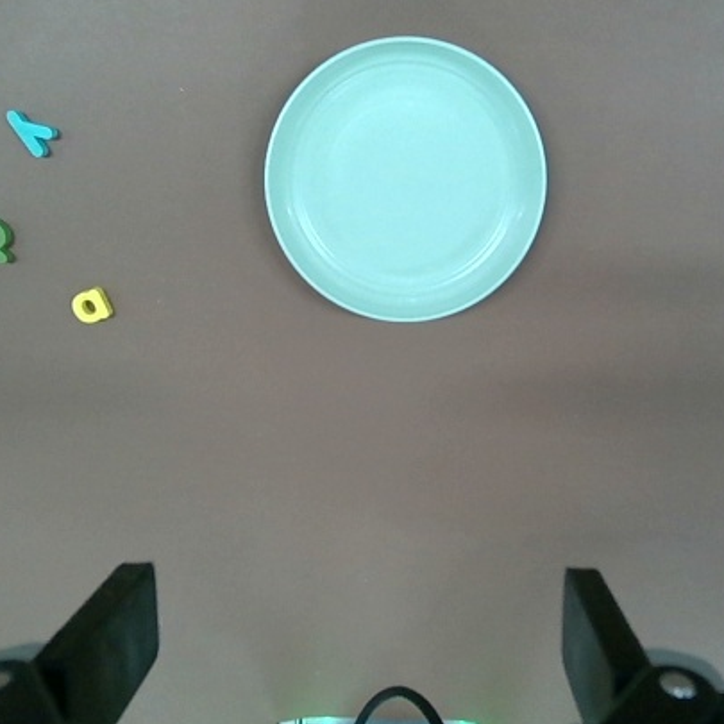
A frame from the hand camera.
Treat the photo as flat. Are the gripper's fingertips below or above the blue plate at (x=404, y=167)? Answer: Below.
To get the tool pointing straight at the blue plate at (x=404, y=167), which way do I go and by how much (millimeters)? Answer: Right 9 millimetres and up 139 millimetres.
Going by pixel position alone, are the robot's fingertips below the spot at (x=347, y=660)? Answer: No.
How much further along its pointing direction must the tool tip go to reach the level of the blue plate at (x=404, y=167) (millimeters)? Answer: Approximately 358 millimetres.
